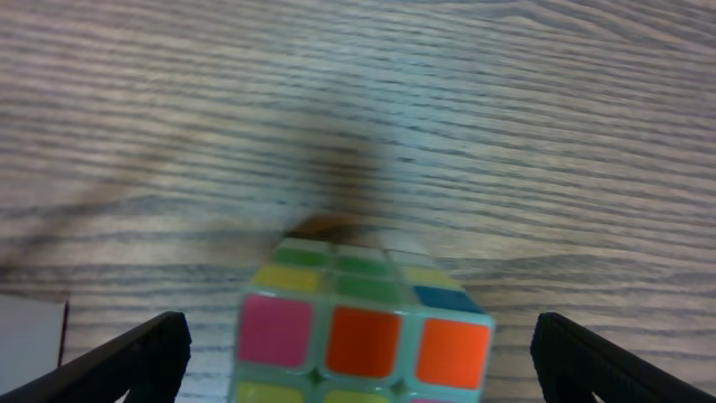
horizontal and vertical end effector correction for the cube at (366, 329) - right 0.1 inches, up 0.5 inches
